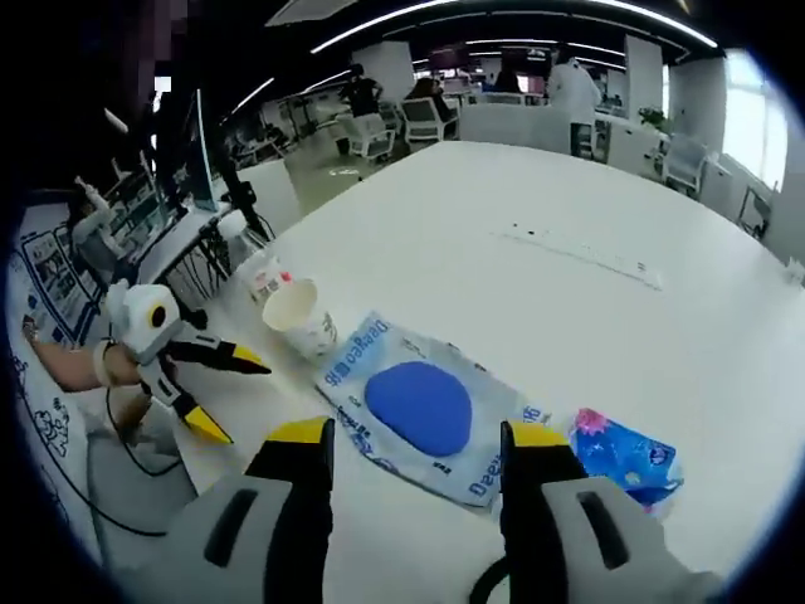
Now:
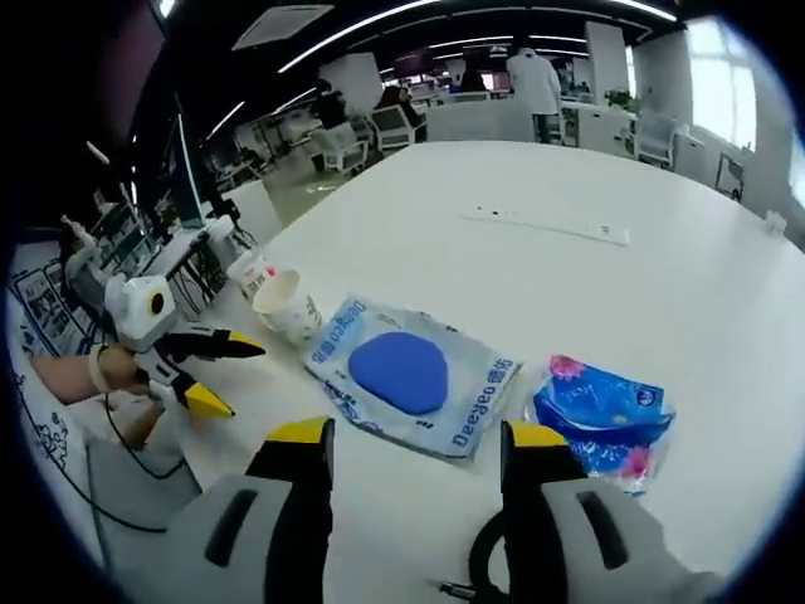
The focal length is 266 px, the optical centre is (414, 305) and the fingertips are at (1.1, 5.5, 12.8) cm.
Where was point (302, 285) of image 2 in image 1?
[319, 303]
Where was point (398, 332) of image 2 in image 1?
[421, 363]
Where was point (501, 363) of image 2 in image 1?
[528, 411]
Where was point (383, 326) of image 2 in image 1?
[405, 354]
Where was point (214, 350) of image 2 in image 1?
[218, 363]
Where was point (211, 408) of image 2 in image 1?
[212, 436]
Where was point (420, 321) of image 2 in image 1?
[447, 353]
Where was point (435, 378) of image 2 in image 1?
[457, 419]
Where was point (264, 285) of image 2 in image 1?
[277, 291]
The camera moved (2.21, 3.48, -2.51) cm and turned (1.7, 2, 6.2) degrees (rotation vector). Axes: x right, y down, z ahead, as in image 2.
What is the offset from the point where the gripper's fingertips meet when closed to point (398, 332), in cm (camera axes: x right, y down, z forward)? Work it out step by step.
In image 1: (421, 363)
Lens distortion: small
Without the rotation = (421, 363) rotated by (-1.7, -2, -6.2) degrees = (418, 371)
Disparity in y = 371 - 332 = 39 px
Pixels from centre = 371 - 305 = 66 px
Depth = (focal length * move down - pixels from centre * move ahead) / disparity = (266 * 3.48 - 66 * (-2.51)) / 39 = (925.68 - (-165.66)) / 39 = 1091.34 / 39 = 28.0 cm
Right of the camera = (x - centre x) * depth / focal length = (398 - 414) * 28.0 / 266 = -1.7 cm
Down from the camera = (y - centre y) * depth / focal length = (332 - 305) * 28.0 / 266 = 2.8 cm
Offset = (right, down, depth) - fingertips = (-1.7, 2.8, 28.0) - (1.1, 5.5, 12.8) = (-2.8, -2.7, 15.2) cm
If I closed now, would that point be between the fingertips? no
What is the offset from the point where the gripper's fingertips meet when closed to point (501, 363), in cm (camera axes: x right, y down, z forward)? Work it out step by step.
In image 1: (528, 411)
Lens distortion: too large to triangulate
Depth: about 22.4 cm
Right of the camera: about 7.7 cm
Down from the camera: about 5.1 cm
Offset = (right, down, depth) - fingertips = (7.7, 5.1, 22.4) - (1.1, 5.5, 12.8) = (6.6, -0.4, 9.6) cm
If I closed now, would that point be between the fingertips? no
